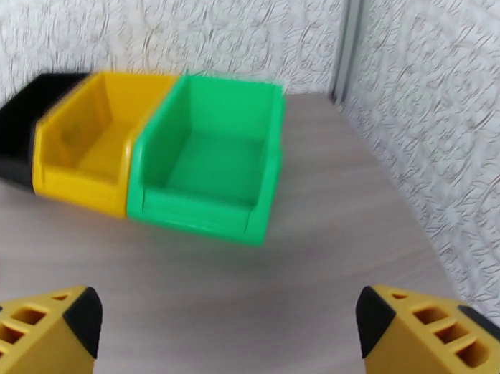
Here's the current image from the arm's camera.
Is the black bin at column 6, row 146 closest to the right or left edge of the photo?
Left
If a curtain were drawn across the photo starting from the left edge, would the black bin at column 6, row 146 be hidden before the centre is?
Yes
